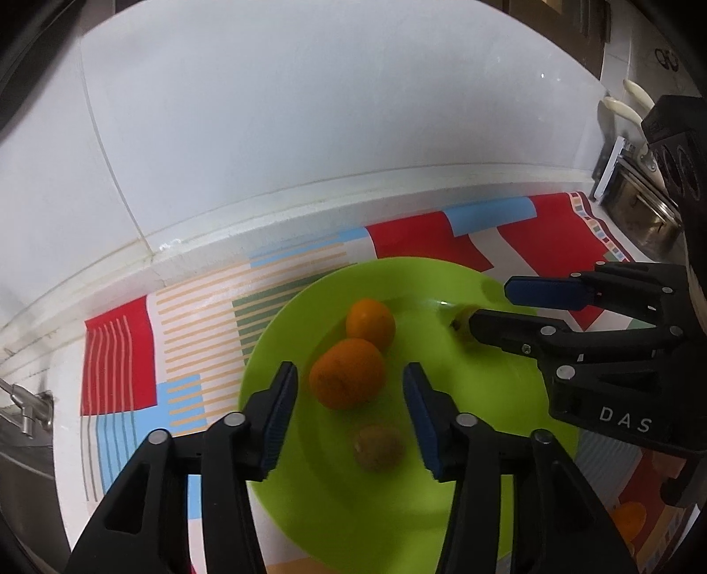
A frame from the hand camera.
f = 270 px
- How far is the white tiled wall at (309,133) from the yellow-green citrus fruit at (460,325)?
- around 172 millimeters
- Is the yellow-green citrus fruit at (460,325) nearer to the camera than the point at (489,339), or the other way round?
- the point at (489,339)
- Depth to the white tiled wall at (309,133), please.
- around 172 millimeters
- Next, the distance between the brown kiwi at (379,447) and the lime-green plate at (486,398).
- around 82 millimeters
